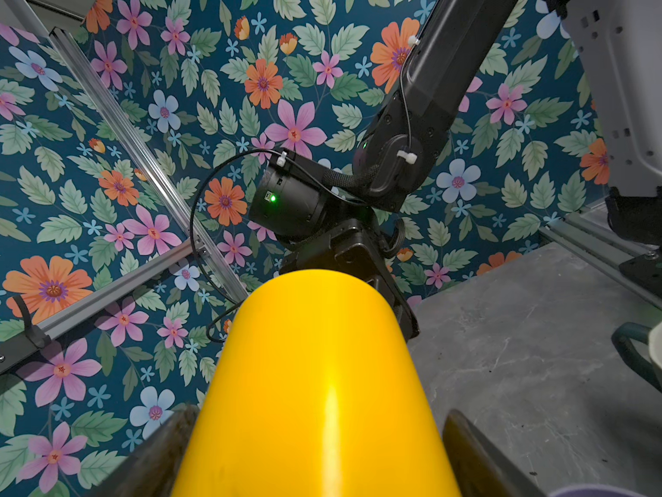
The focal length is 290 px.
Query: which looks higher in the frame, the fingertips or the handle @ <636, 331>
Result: The handle @ <636, 331>
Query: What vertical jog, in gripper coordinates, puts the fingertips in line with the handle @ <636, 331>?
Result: 7.3 cm down
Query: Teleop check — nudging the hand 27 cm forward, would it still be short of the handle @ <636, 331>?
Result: No
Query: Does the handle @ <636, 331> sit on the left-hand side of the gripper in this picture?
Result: No
